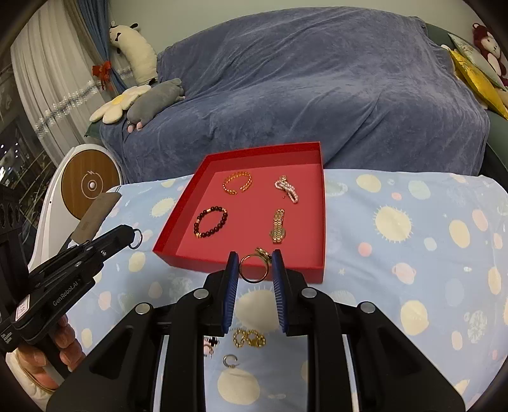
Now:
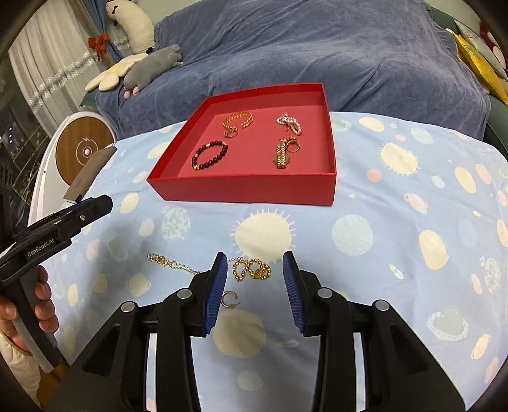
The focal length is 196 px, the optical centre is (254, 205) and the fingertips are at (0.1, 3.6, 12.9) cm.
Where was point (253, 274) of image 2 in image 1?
[251, 342]
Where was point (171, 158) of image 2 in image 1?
[174, 225]
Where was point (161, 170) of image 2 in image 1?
[165, 240]
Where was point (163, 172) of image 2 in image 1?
[167, 242]
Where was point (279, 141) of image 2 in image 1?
[276, 212]
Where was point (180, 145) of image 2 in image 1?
[182, 210]
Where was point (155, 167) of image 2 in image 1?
[159, 237]
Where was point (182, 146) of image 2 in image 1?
[184, 211]
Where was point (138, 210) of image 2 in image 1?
[146, 271]
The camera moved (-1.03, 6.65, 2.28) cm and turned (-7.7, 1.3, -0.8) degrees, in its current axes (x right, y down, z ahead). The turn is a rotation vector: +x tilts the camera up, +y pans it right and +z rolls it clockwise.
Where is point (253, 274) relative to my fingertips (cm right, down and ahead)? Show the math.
Match in image 1: (251, 342)
Lens distortion: too large to triangulate
Depth by eye ≈ 18.7 cm
Right of the camera ≈ 0.0 cm
Down from the camera ≈ 6.8 cm
Offset = (right, down, depth) - fingertips = (0.0, 6.8, 18.7) - (0.1, 3.6, 12.9) = (-0.1, 3.2, 5.8) cm
Would the fingertips close on that exact spot? no
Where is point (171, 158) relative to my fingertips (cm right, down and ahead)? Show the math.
Match in image 1: (174, 225)
Lens distortion: too large to triangulate
Depth by eye ≈ 28.8 cm
Right of the camera ≈ -13.3 cm
Down from the camera ≈ -7.6 cm
Offset = (right, down, depth) - fingertips = (-13.3, -7.6, 28.8) - (0.1, 3.6, 12.9) = (-13.4, -11.2, 15.9) cm
Would the fingertips close on that exact spot? no
